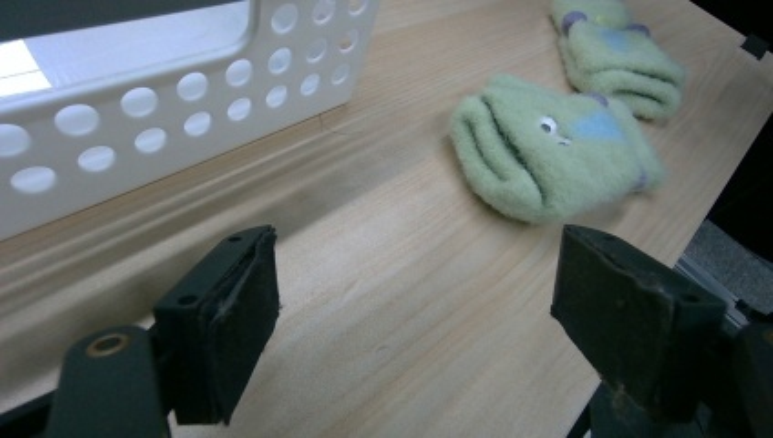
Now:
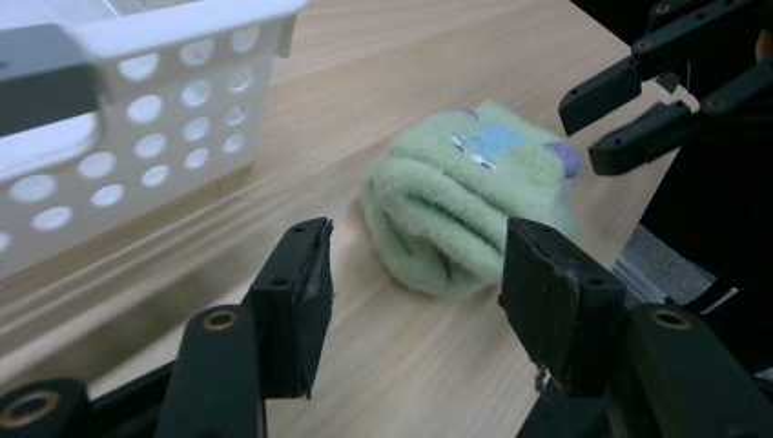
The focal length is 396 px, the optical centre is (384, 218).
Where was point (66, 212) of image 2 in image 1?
[207, 119]
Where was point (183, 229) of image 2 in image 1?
[293, 153]
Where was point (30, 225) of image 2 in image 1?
[181, 126]
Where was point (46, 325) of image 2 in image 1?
[188, 221]
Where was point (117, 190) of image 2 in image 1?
[246, 105]
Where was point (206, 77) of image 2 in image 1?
out of view
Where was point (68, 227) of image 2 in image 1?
[205, 136]
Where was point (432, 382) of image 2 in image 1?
[530, 302]
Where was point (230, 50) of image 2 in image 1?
out of view
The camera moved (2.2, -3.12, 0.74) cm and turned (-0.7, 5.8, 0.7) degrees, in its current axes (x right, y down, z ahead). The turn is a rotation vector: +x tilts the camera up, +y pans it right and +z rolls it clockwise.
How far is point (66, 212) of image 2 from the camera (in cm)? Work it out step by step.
Match in image 1: (207, 119)
Lens distortion: small
With the camera's turn undone = (207, 119) rotated by (0.7, -5.8, -0.7) degrees = (154, 111)
Shift in y = 111 − 212 = -101 px
Pixels from centre = 111 − 218 = -107 px
Depth = (focal length × move down − pixels from centre × move ahead) ÷ shift = (396 × (-3.12) − (-107) × 0.74) ÷ (-101) = (-1235.52 − (-79.18)) ÷ (-101) = -1156.34 ÷ (-101) = 11.4 cm
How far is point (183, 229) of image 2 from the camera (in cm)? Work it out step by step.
Match in image 1: (293, 153)
Lens distortion: small
With the camera's turn undone = (293, 153) rotated by (0.7, -5.8, -0.7) degrees = (249, 147)
Shift in y = 147 − 229 = -82 px
Pixels from centre = 147 − 218 = -71 px
Depth = (focal length × move down − pixels from centre × move ahead) ÷ shift = (396 × (-3.12) − (-71) × 0.74) ÷ (-82) = (-1235.52 − (-52.54)) ÷ (-82) = -1182.98 ÷ (-82) = 14.4 cm
